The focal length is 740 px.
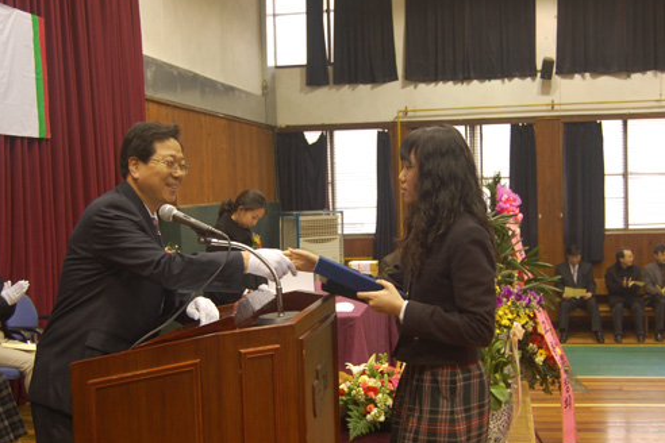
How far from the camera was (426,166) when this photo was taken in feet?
6.38

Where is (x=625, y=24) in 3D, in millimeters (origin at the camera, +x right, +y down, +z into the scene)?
(3851, -2588, 9765)

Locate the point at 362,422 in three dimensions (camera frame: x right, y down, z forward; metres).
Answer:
(0.12, 0.81, 2.98)

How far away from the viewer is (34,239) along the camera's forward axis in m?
5.03

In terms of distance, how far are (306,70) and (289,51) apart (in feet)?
1.41

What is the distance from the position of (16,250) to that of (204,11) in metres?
4.16

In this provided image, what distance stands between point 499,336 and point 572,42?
7460mm

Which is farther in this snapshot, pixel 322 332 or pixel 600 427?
pixel 600 427

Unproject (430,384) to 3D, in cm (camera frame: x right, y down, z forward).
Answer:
(26, 43, 195)

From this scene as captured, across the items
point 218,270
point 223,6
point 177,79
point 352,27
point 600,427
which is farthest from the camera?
point 352,27

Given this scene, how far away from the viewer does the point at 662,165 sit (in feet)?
32.9

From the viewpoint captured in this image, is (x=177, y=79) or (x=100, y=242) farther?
(x=177, y=79)

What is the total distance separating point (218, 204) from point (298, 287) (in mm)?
3564

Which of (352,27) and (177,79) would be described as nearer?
(177,79)

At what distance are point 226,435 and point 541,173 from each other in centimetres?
912

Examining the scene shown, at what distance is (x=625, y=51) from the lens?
9815 mm

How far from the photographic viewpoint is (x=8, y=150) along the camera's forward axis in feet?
15.7

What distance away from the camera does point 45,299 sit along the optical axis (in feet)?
16.8

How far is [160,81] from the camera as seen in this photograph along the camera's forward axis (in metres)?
6.85

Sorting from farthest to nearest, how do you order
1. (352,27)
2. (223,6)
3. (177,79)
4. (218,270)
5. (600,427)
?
(352,27) > (223,6) > (177,79) > (600,427) > (218,270)

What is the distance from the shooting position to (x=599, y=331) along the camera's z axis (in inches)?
356

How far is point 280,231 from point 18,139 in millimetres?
5784

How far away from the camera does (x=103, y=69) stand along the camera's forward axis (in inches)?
229
